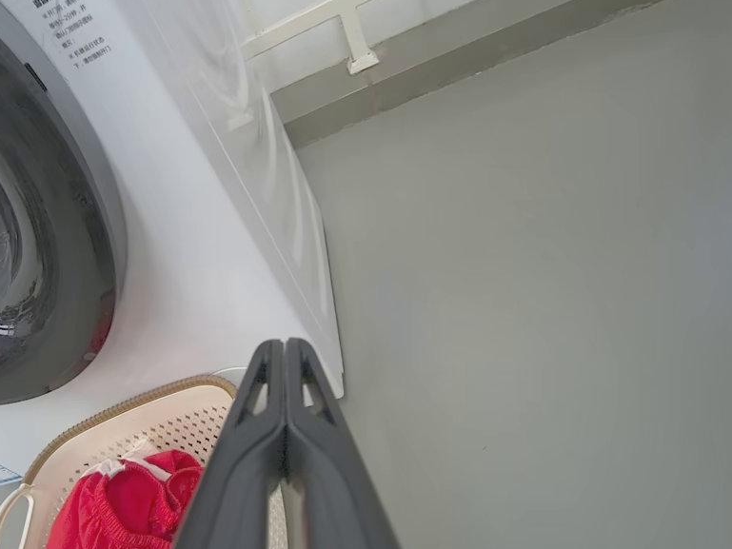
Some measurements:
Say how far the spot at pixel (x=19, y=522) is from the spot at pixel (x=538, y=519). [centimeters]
Straight line: 51.8 cm.

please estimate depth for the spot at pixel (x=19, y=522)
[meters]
Somewhere near 0.441 m.

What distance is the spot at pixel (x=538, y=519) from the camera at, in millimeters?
Approximately 409 mm.

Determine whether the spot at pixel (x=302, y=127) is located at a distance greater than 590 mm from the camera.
yep

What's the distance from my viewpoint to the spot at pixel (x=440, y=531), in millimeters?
The spot at pixel (x=440, y=531) sits about 422 mm away.

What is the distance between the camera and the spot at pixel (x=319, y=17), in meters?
About 0.973 m from the camera.

